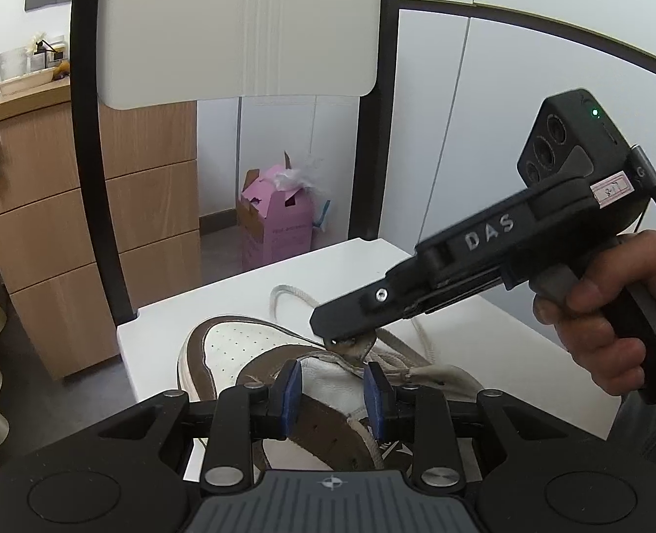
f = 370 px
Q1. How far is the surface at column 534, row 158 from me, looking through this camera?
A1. Approx. 202 millimetres

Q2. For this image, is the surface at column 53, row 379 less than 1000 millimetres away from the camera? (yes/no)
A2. Yes

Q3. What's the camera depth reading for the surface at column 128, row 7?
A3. Approx. 205 millimetres

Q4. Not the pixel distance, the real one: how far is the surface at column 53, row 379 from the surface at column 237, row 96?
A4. Approx. 701 millimetres

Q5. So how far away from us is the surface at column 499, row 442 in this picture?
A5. Approx. 69 millimetres

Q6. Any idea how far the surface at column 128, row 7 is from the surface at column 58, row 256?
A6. Approx. 475 millimetres

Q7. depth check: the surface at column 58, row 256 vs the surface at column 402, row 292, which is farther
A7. The surface at column 58, row 256

